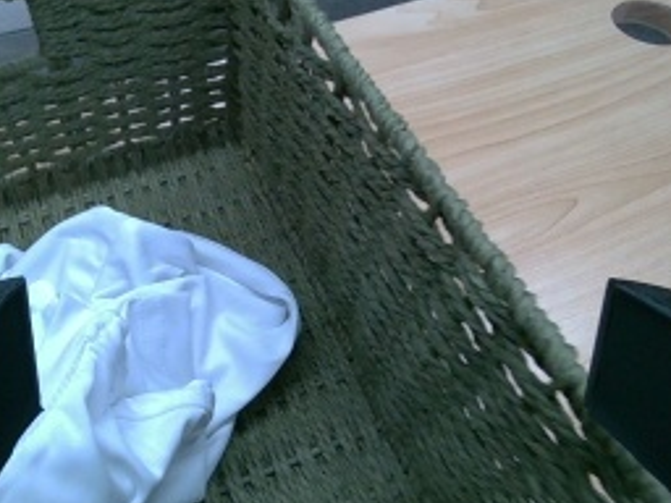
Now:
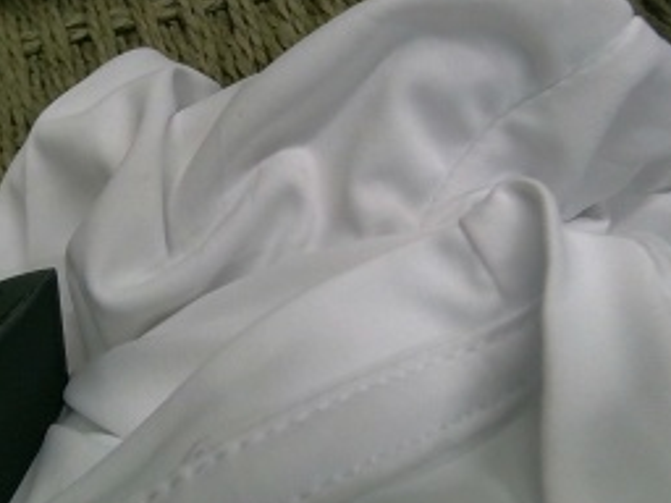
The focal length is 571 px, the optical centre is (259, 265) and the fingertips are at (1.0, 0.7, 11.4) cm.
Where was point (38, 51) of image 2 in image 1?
out of view
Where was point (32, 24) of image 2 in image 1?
out of view
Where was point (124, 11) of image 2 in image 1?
[4, 220]
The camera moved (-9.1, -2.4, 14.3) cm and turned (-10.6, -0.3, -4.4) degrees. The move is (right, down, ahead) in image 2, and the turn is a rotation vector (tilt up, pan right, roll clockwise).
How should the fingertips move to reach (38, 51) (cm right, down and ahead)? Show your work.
In image 1: out of view, so can't triangulate
Depth ~ 13.2 cm
Right of the camera = (x - centre x) * depth / focal length = (38 - 259) * 13.2 / 571 = -5.1 cm
Down from the camera = (y - centre y) * depth / focal length = (51 - 265) * 13.2 / 571 = -4.9 cm
Offset = (right, down, depth) - fingertips = (-5.1, -4.9, 13.2) - (1.0, 0.7, 11.4) = (-6.1, -5.6, 1.8) cm
Is that point where the fingertips would close? no
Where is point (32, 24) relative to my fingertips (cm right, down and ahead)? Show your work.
In image 1: out of view, so can't triangulate
Depth ~ 13.4 cm
Right of the camera = (x - centre x) * depth / focal length = (32 - 259) * 13.4 / 571 = -5.3 cm
Down from the camera = (y - centre y) * depth / focal length = (24 - 265) * 13.4 / 571 = -5.7 cm
Offset = (right, down, depth) - fingertips = (-5.3, -5.7, 13.4) - (1.0, 0.7, 11.4) = (-6.3, -6.4, 2.0) cm
Is that point where the fingertips would close? no
